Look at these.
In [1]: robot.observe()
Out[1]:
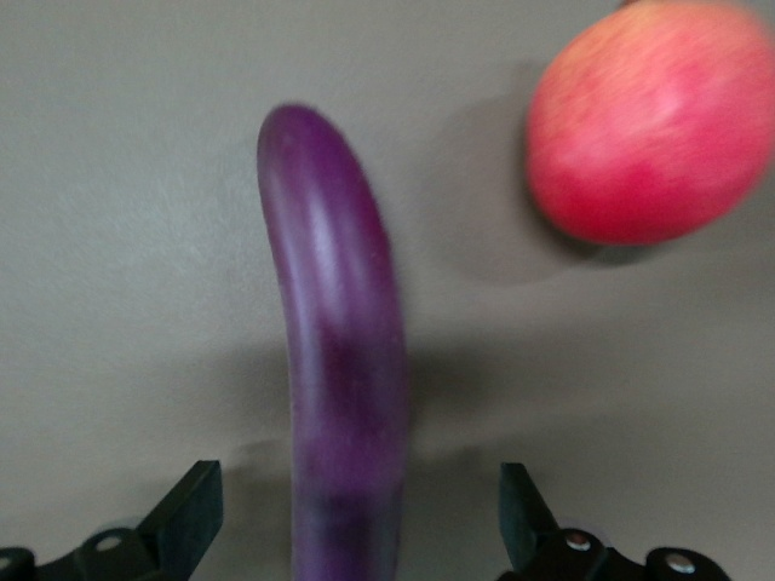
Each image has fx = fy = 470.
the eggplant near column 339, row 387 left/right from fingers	0.6 centimetres to the left
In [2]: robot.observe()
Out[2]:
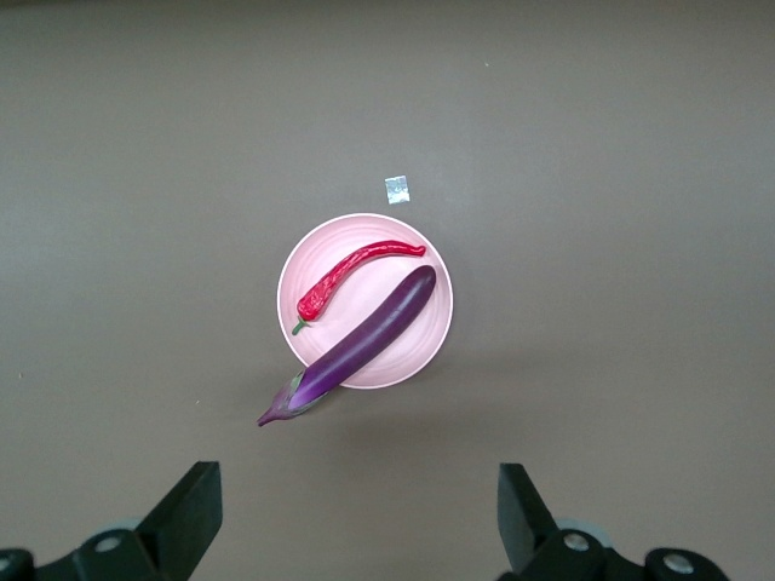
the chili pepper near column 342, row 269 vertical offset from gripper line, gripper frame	6.0 centimetres up
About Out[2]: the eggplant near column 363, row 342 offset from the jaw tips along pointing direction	32.4 centimetres
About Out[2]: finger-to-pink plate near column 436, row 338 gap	37.0 centimetres
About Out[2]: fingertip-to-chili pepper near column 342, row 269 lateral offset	4.5 centimetres to the left
